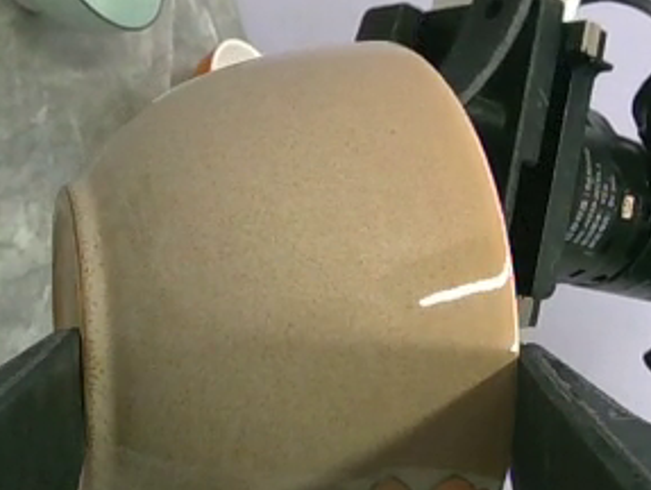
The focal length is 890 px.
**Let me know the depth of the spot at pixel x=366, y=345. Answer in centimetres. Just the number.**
13.3

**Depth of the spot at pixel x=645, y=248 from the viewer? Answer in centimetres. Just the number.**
30.1

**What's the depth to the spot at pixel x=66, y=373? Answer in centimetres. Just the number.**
13.2

